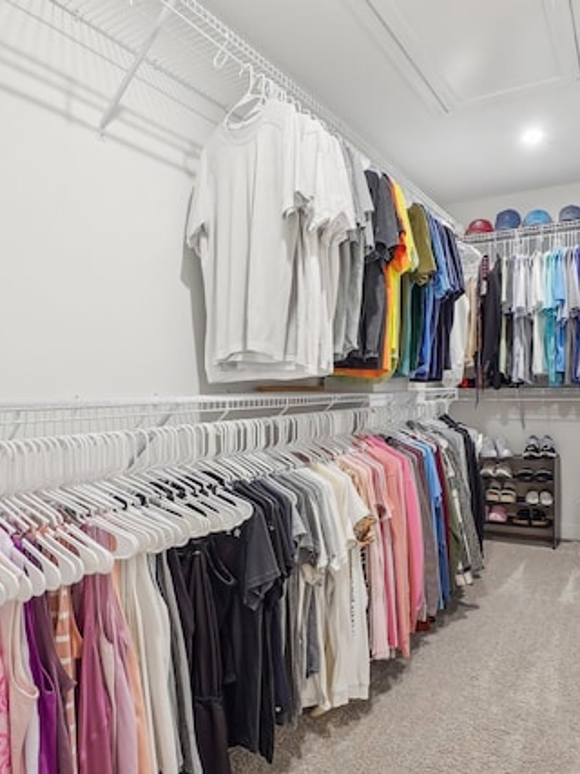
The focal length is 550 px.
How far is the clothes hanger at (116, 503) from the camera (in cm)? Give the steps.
Endpoints: (130, 435), (118, 560)
Real span ≈ 30.9 cm
Span in pixels = sqrt((130 - 118)^2 + (560 - 435)^2) = 126 px
Depth = focal length * real span / span in pixels = 550 * 30.9 / 126 = 134.9 cm
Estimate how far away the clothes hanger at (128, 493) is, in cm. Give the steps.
Endpoints: (149, 429), (120, 559)
Real span ≈ 33.8 cm
Span in pixels = sqrt((149 - 120)^2 + (559 - 429)^2) = 133 px
Depth = focal length * real span / span in pixels = 550 * 33.8 / 133 = 139.8 cm
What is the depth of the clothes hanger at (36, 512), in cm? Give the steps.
Endpoints: (49, 438), (49, 590)
Real span ≈ 34.4 cm
Span in pixels = 590 - 438 = 152 px
Depth = focal length * real span / span in pixels = 550 * 34.4 / 152 = 124.5 cm
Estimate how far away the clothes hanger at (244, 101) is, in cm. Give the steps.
Endpoints: (254, 67), (226, 126)
Real span ≈ 31.6 cm
Span in pixels = sqrt((254 - 226)^2 + (126 - 67)^2) = 65 px
Depth = focal length * real span / span in pixels = 550 * 31.6 / 65 = 267.4 cm
